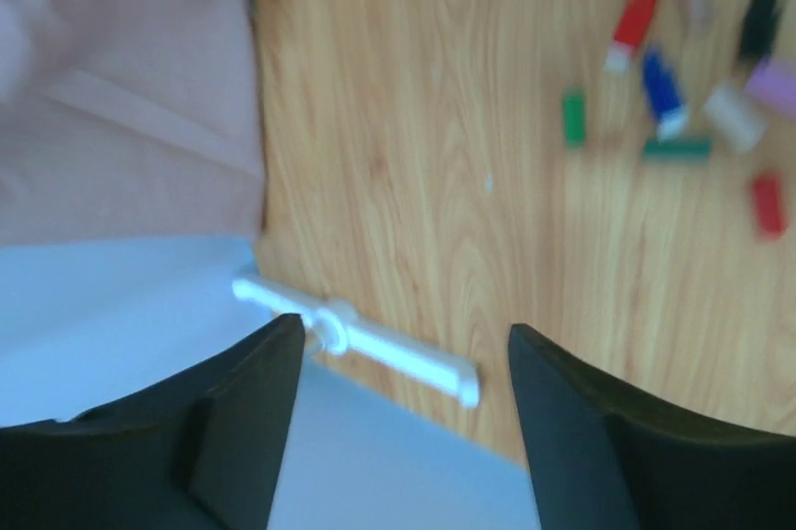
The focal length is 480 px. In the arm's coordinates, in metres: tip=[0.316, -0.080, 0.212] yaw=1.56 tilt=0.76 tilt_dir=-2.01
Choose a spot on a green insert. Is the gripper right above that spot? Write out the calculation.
Green insert: at (574, 102)
Where the gripper would land: (630, 164)
Gap right in the image ≈ -0.035 m
Gap up in the image ≈ 0.029 m
Image right, in the arm's axes = (cos(yaw), sin(yaw)) = (cos(1.56), sin(1.56)) = (0.011, 1.000)
Image up, in the arm's axes = (-sin(yaw), cos(yaw)) = (-1.000, 0.011)
Move = gap right × image right + gap up × image up = -0.035 × (0.011, 1.000) + 0.029 × (-1.000, 0.011) = (-0.029, -0.035) m
Target = tip + move = (0.316, -0.080) + (-0.029, -0.035) = (0.287, -0.115) m
Length of the move = √((-0.029)² + (-0.035)²) = 0.045 m
Lined up (within 0.02 m)? 0.045 ≥ 0.02, so no
